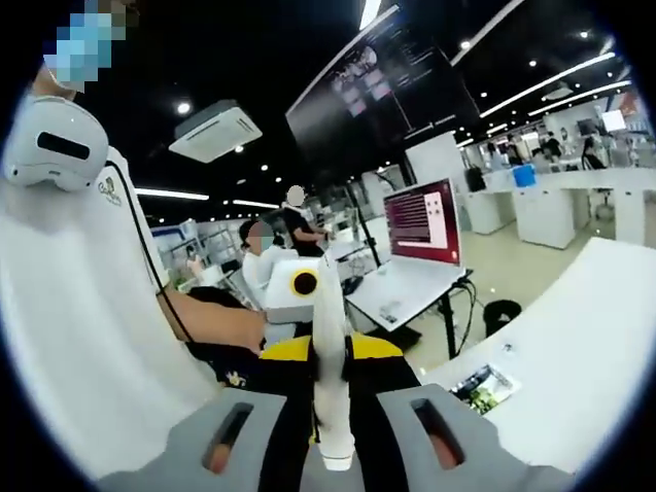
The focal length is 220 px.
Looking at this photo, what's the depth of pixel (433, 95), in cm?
~34.0 cm.

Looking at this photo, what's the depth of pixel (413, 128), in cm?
~41.8 cm.

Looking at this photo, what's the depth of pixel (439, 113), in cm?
~35.4 cm.

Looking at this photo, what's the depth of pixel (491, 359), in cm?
~35.1 cm.

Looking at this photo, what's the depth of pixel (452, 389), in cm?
~33.8 cm.

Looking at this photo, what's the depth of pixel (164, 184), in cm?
~300.9 cm.

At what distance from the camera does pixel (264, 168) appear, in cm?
~457.2 cm.

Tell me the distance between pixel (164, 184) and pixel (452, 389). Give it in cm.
~442.5 cm.

